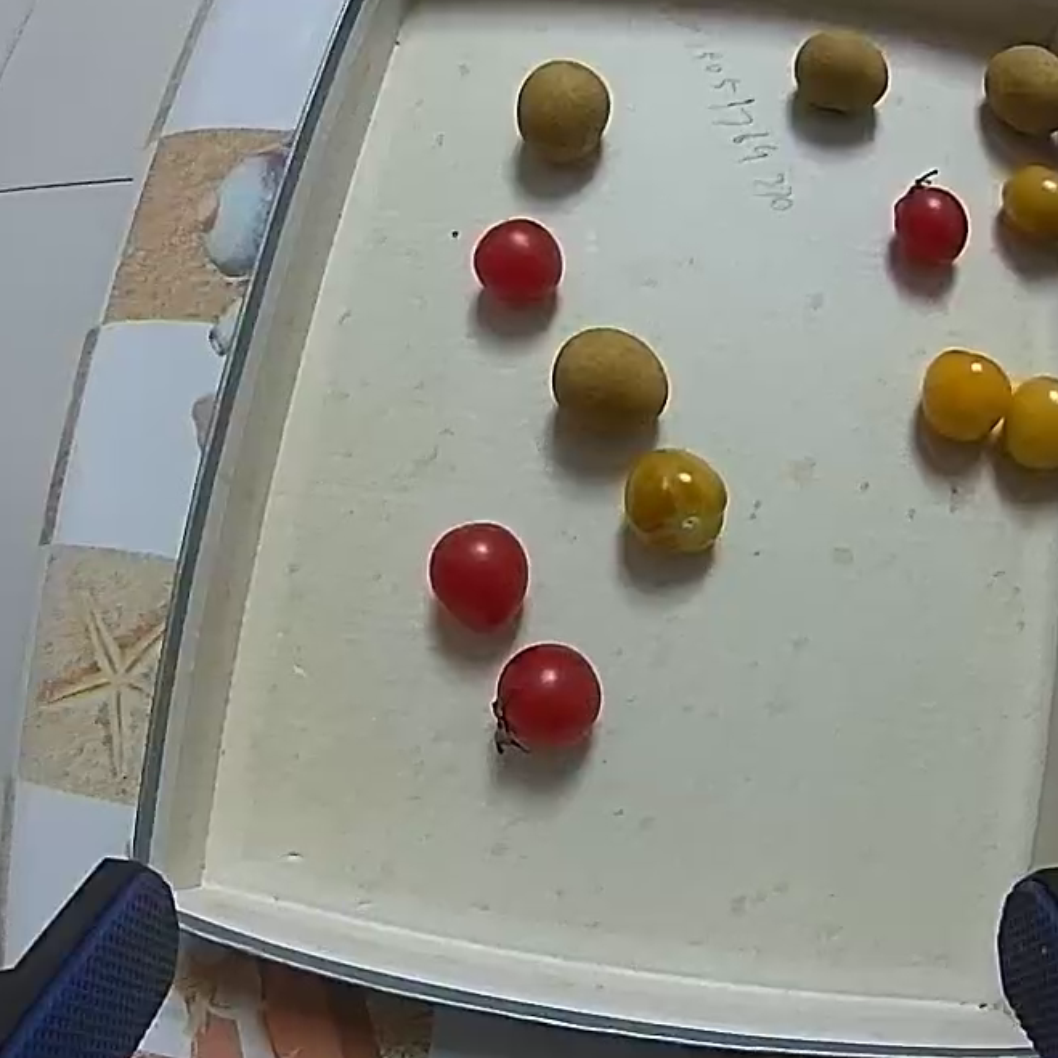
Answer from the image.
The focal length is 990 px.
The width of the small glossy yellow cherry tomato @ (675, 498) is 23 mm.
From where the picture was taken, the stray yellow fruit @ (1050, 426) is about 219 mm away.
